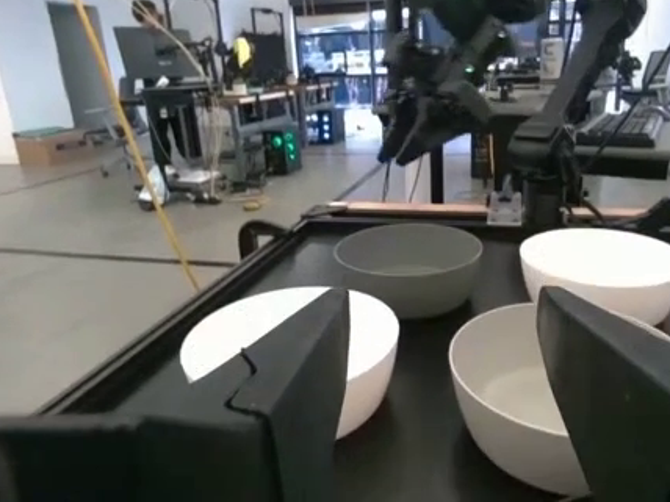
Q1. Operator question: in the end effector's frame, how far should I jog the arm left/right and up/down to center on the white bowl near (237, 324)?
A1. Left: 5.9 in and down: 6.6 in.

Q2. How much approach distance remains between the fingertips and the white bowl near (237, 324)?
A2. 10.9 in.

